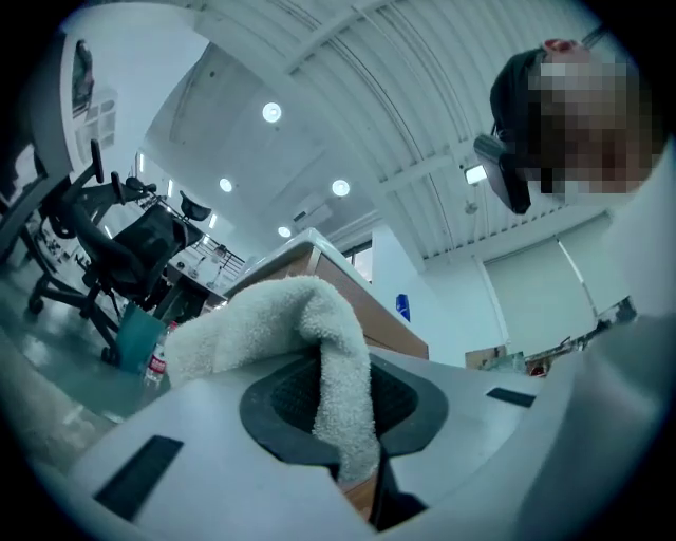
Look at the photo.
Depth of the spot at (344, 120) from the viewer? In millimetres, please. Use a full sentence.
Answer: The distance between the lens and the spot at (344, 120) is 1595 millimetres.
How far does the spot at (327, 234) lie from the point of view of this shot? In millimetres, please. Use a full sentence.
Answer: The z-distance from the camera to the spot at (327, 234) is 6902 millimetres.
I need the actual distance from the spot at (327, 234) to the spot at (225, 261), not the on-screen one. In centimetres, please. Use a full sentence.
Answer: The segment joining the spot at (327, 234) and the spot at (225, 261) has a length of 453.8 centimetres.
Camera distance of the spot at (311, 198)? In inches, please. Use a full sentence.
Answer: The spot at (311, 198) is at a depth of 221.1 inches.
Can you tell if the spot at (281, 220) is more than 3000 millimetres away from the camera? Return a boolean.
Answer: True
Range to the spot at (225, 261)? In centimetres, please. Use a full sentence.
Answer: The z-distance from the camera to the spot at (225, 261) is 587.8 centimetres.
